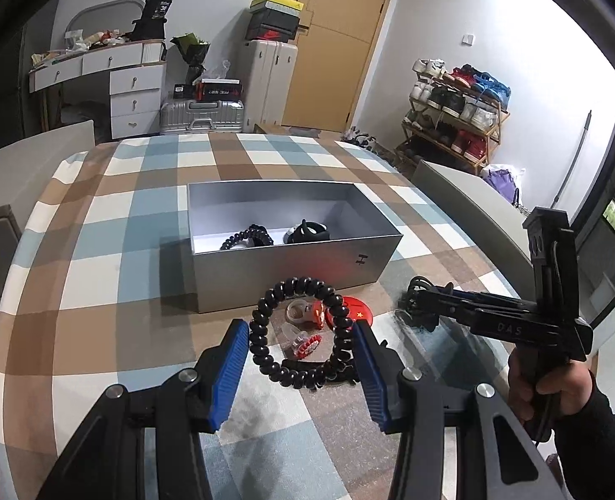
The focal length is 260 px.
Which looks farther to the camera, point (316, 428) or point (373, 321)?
point (373, 321)

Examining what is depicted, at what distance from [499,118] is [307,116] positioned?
1.663 metres

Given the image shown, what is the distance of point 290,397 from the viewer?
0.517ft

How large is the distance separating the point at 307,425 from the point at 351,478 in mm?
52

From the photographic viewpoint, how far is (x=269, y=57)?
1.250m

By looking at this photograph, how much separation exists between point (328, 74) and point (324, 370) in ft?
8.082

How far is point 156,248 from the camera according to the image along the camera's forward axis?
227 millimetres

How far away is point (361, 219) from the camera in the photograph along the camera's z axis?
10.94 inches

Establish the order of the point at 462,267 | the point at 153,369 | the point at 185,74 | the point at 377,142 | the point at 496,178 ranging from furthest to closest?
1. the point at 377,142
2. the point at 185,74
3. the point at 496,178
4. the point at 462,267
5. the point at 153,369

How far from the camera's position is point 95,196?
26.1 centimetres

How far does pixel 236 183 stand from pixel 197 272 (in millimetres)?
106

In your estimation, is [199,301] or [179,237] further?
[179,237]

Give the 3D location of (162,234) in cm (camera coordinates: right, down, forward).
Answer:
(-15.4, -1.8, 24.3)

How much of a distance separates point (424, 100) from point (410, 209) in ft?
4.544

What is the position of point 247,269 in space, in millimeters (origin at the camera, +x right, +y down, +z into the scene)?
(-42, 13, 176)

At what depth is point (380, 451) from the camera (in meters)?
0.136

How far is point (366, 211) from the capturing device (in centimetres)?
27.2

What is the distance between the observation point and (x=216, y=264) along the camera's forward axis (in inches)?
6.38

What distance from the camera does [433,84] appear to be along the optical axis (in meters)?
1.274

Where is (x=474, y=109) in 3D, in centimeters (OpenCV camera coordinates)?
(96.2, -82.1, 109.4)

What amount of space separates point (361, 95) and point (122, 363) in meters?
2.706

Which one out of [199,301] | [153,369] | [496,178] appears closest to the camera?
[153,369]

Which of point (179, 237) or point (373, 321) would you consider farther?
point (179, 237)
